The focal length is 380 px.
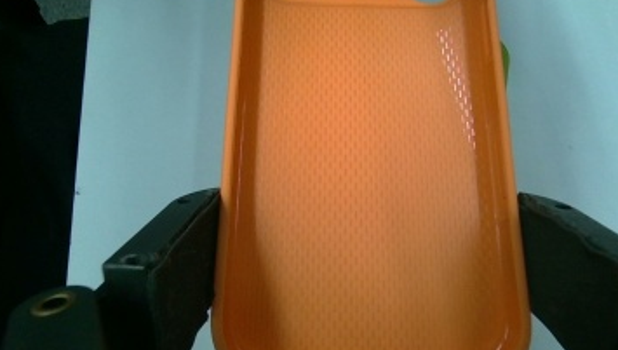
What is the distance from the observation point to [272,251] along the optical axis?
84 millimetres

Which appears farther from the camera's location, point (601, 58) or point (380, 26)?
point (601, 58)

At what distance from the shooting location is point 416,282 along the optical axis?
3.18 inches

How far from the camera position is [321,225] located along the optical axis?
86mm

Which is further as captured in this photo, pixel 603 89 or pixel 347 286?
pixel 603 89

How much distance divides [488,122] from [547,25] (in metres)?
0.17

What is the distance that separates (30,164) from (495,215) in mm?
291

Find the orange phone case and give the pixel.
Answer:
(369, 192)

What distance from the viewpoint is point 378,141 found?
91 millimetres

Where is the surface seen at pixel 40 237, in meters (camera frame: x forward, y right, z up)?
(0.253, -0.174, -0.041)

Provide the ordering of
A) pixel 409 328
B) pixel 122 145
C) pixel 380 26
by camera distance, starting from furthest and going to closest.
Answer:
pixel 122 145, pixel 380 26, pixel 409 328

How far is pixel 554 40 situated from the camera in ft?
0.69

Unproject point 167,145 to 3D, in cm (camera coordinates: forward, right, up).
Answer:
(19.6, -7.1, 1.5)

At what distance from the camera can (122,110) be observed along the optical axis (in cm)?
20.3

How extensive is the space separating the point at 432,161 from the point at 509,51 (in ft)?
0.53

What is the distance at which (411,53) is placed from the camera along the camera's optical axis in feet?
0.32

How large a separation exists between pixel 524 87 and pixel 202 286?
0.20 meters

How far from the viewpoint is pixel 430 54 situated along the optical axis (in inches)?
3.80
